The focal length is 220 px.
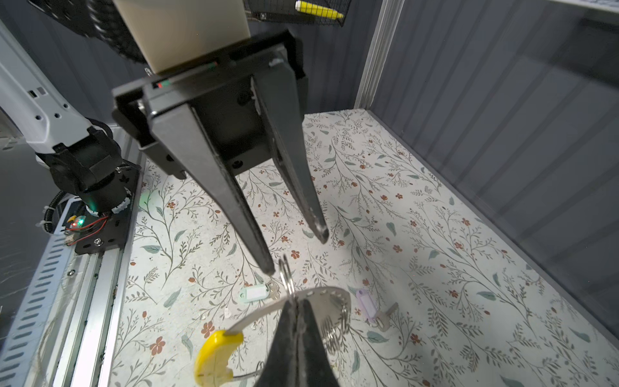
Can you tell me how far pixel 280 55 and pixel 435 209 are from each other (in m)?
0.51

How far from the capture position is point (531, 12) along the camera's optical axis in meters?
0.40

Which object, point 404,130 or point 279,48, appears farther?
point 404,130

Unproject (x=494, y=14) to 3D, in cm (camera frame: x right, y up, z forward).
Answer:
(40.4, 33.4, 44.4)

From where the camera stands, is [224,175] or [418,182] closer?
[224,175]

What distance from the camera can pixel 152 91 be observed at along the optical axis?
10.5 centimetres

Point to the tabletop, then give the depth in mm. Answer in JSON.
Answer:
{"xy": [435, 234], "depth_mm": 454}

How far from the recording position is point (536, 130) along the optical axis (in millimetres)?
415

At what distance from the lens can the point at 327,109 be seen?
820mm

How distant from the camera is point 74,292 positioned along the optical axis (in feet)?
1.06

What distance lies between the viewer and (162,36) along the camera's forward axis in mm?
103

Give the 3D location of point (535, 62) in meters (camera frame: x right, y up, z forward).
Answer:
(0.440, 0.218, 0.400)

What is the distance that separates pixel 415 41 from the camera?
621 millimetres

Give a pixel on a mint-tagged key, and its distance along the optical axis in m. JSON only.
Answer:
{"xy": [254, 295], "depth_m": 0.341}

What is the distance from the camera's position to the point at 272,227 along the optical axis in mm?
432

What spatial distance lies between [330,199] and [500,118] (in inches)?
15.69

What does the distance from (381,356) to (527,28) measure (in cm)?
59.6

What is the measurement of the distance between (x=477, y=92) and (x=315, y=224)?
0.61 metres

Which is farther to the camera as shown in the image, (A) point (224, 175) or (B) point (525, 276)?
(B) point (525, 276)

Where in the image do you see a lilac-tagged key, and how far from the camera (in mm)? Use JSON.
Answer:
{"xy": [365, 307], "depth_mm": 343}
